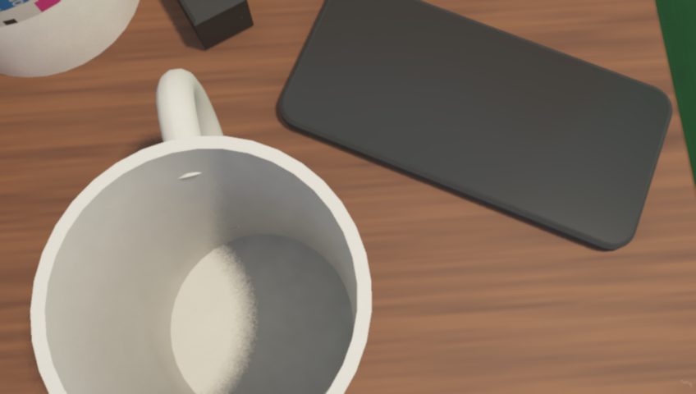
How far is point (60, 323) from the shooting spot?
0.480 ft

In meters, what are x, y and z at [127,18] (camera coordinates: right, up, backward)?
(-0.092, 0.074, -0.272)

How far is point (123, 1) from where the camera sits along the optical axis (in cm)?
26.4

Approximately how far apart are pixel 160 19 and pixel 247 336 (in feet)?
0.452

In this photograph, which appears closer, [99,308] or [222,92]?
[99,308]

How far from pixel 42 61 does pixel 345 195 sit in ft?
0.430

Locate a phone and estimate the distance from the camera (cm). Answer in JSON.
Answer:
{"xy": [482, 115], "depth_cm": 25.6}

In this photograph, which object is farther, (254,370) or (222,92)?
(222,92)

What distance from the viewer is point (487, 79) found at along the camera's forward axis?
260 mm

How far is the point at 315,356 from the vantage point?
0.237m

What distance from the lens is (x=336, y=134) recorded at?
254mm

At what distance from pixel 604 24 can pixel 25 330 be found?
0.856ft

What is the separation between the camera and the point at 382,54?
26.2 cm

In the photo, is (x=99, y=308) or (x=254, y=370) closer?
(x=99, y=308)

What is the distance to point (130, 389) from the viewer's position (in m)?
0.173

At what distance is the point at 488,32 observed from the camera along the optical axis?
26.5 centimetres

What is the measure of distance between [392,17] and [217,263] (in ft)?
0.396

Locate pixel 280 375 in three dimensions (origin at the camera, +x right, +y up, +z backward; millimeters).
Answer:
(-24, -64, -236)
